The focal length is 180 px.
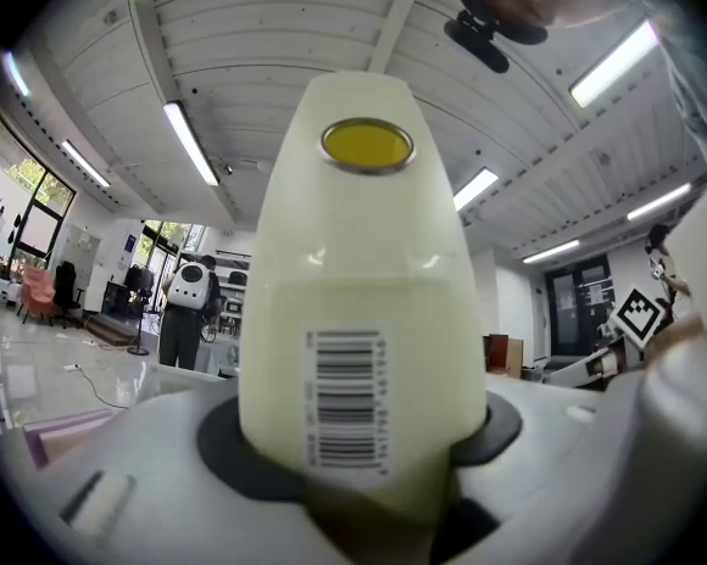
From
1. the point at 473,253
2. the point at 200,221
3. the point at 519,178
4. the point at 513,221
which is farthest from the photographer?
the point at 473,253

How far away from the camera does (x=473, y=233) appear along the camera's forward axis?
9.949ft

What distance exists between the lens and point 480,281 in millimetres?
3505

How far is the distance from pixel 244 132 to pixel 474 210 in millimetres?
3226

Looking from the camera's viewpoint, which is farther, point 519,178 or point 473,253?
point 473,253

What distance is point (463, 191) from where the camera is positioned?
1.63 meters

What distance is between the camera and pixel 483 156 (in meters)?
1.51

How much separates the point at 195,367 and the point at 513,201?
13.971 feet

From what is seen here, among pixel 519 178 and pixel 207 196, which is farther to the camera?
pixel 207 196

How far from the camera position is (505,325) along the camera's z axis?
3015 mm

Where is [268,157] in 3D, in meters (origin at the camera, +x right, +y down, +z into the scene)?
(-1.049, -1.524, 1.876)

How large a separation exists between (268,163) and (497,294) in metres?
4.33

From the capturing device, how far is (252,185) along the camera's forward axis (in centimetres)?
236.7

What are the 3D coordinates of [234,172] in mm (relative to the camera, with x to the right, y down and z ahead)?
(-1676, -1531, 2083)

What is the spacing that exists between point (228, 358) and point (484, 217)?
4127mm

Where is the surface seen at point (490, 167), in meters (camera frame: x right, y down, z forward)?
(1.600, -1.343, 1.615)

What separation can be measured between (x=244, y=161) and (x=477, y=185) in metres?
2.66

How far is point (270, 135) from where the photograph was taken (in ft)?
5.17

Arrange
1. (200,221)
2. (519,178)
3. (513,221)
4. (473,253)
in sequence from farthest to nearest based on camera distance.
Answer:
(473,253)
(200,221)
(513,221)
(519,178)

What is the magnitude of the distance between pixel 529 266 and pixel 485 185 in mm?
3997

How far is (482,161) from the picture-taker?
5.145 ft

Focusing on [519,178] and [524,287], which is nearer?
[519,178]

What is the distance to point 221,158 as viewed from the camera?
5.959ft
